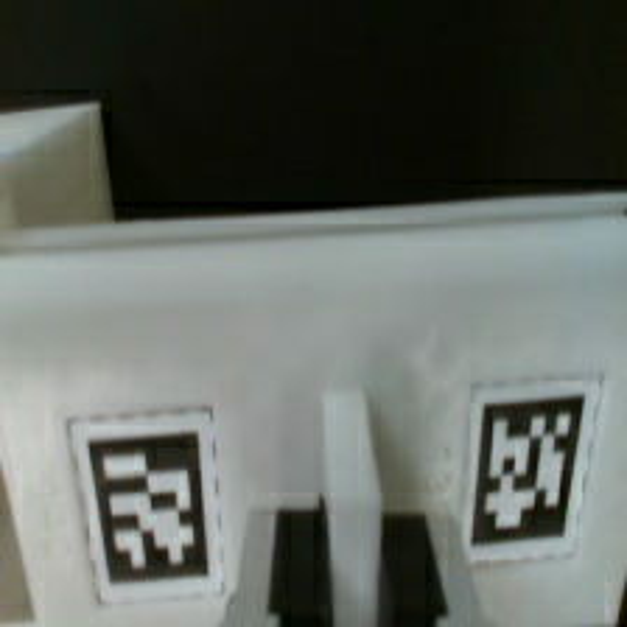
Q: In the actual world, the surface at column 376, row 390 is how far from the surface at column 180, row 208 (inches)? Round it. Tell me briefly.
A: That's roughly 3 inches.
Q: Depth to the surface at column 368, row 99, please. [inches] Round it. Tell me briefly.
A: About 5 inches.
Q: What's the range from the camera to the surface at column 180, row 208 (inches)? Round it. Tell me briefly.
A: About 5 inches.
Q: From this vantage point, how far off is the surface at column 376, row 390 (inches)? Round it. Tell me briefly.
A: Depth: 4 inches.
